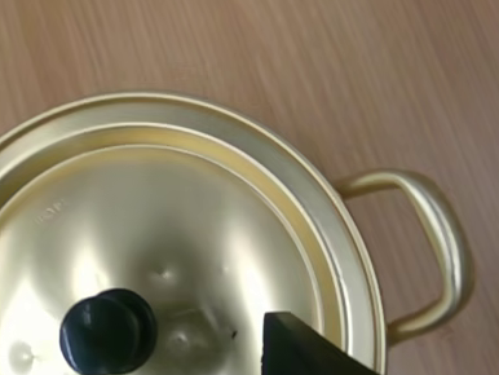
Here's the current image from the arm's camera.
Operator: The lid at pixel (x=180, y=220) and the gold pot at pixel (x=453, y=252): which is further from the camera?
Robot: lid
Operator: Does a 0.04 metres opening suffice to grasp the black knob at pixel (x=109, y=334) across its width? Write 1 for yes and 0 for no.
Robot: 1
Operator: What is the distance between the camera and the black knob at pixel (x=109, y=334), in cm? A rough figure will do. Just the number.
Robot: 14
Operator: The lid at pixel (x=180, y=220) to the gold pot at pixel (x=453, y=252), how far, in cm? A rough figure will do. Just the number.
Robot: 9
